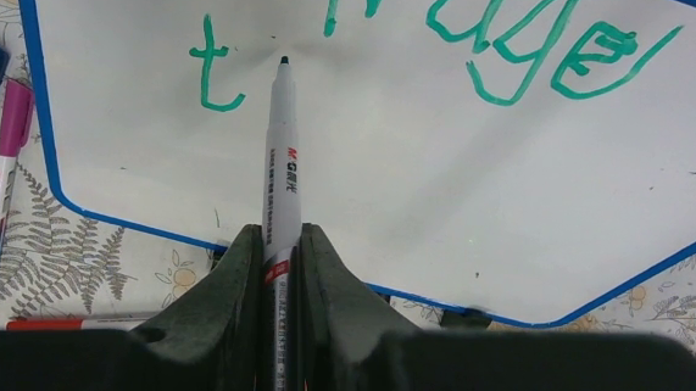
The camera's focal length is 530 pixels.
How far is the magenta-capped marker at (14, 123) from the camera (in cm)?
29.4
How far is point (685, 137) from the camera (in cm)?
18.7
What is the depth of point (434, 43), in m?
0.17
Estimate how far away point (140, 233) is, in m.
0.31
